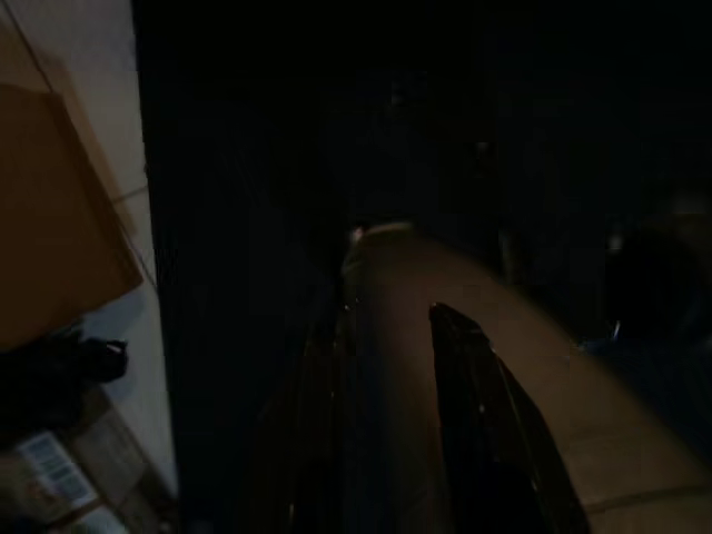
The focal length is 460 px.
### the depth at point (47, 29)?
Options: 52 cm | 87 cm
52 cm

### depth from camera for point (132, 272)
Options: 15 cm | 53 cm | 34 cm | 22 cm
53 cm

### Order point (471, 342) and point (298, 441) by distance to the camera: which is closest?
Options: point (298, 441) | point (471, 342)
point (298, 441)

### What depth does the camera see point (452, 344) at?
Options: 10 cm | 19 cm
10 cm

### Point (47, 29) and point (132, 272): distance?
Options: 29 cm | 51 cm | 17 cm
29 cm

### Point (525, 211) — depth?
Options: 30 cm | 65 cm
65 cm

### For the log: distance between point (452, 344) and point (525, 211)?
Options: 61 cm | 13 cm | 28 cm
61 cm

